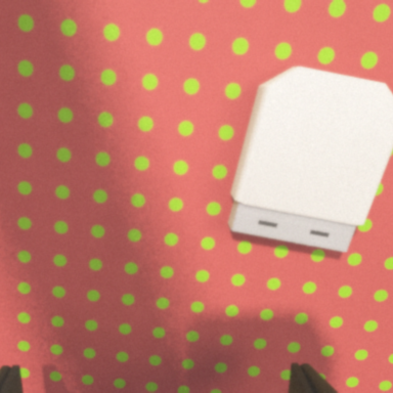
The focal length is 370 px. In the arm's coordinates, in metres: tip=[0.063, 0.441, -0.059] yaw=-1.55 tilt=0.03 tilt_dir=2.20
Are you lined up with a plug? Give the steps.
Plug: pixel (313, 157)
Going straight down, the gripper lands at: (155, 347)
Offset right in the picture ≈ 0.040 m
Offset up in the picture ≈ 0.065 m
Picture right, in the arm's axes = (cos(yaw), sin(yaw)) = (cos(-1.55), sin(-1.55)) = (0.021, -1.000)
Picture up, in the arm's axes = (-sin(yaw), cos(yaw)) = (1.000, 0.021)
Move = offset right · picture right + offset up · picture up = 0.040 · (0.021, -1.000) + 0.065 · (1.000, 0.021) = (0.066, -0.039) m
Target = tip + move = (0.063, 0.441) + (0.066, -0.039) = (0.129, 0.402) m
Distance to move = √(0.066² + (-0.039)²) = 0.077 m
Lined up (within 0.02 m)? 0.077 ≥ 0.02, so no
